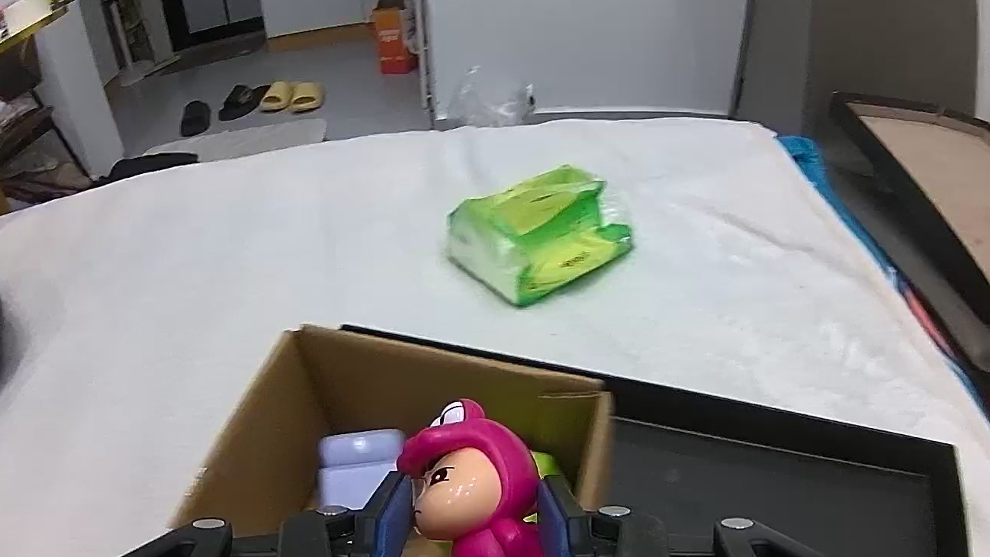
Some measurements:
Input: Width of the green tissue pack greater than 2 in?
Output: Yes
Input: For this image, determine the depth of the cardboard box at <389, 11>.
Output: Roughly 69.7 in
